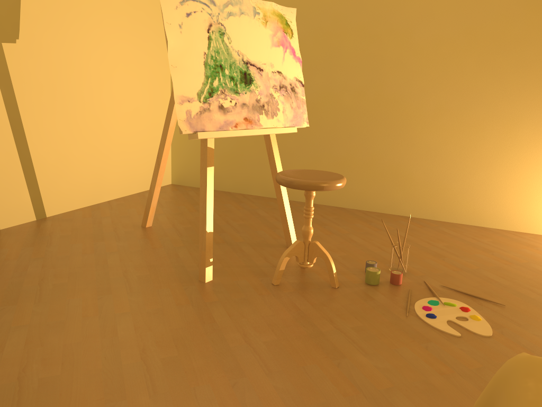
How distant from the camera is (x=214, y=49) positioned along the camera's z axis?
2339mm

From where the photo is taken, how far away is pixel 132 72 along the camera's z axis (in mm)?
3978

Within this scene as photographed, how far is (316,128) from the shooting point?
3.99m

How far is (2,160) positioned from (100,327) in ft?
5.58

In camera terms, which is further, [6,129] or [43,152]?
[43,152]

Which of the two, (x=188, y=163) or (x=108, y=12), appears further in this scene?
(x=188, y=163)

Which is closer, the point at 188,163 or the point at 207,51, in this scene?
the point at 207,51

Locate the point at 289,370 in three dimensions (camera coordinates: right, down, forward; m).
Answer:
(0.07, 0.58, 1.64)

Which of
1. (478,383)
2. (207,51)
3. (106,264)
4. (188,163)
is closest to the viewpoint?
(478,383)

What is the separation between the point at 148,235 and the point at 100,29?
66.8 inches

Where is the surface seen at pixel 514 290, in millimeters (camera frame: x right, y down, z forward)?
(1254, 448, 2415)

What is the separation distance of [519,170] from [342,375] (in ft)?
8.34

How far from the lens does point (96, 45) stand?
358cm

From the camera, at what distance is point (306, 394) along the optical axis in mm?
1513

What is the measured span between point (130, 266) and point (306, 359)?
1210mm

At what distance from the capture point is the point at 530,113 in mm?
3336

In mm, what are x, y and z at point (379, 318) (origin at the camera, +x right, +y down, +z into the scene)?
(473, 500, 2050)

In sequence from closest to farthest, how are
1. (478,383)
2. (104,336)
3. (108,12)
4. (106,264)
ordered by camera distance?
(478,383), (104,336), (106,264), (108,12)

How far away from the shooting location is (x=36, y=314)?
195cm

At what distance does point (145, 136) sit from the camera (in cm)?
424

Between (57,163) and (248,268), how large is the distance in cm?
176

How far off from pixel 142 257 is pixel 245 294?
0.75 m

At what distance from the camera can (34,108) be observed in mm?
3147
